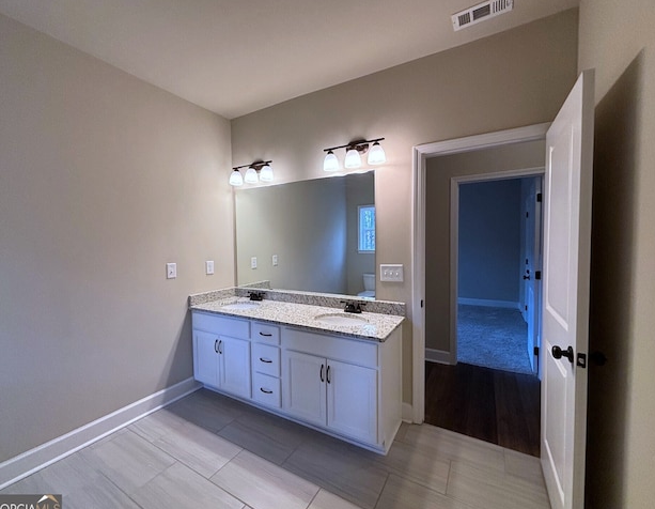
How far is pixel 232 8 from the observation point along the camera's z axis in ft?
5.15

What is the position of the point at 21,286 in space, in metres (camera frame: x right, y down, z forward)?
(-1.80, 0.19, 1.67)

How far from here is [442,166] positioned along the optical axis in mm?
3141

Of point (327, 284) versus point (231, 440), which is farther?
point (327, 284)

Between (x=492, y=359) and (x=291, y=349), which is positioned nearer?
(x=291, y=349)

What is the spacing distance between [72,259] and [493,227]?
6.37 m

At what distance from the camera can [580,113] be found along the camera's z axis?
3.56 feet

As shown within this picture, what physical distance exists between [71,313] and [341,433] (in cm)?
195

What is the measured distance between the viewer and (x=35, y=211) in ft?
5.63

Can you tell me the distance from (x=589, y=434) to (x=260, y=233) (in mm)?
2743

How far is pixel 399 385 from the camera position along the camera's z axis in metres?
2.11

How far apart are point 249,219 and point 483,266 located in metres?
5.00

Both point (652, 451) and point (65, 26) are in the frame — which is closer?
point (652, 451)

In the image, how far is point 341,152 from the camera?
93.5 inches

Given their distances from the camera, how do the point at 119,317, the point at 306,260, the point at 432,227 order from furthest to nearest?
1. the point at 432,227
2. the point at 306,260
3. the point at 119,317

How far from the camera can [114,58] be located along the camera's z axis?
1980mm

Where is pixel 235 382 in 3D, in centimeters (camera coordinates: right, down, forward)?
(-76, 105, 235)

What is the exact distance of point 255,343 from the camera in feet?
7.29

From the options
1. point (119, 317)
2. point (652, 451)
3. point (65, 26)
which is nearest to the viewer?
point (652, 451)

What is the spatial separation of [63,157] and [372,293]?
91.1 inches

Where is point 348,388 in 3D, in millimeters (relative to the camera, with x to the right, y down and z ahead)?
(136, 862, 1845)

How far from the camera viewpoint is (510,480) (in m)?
1.63

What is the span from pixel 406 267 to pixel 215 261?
1839 millimetres
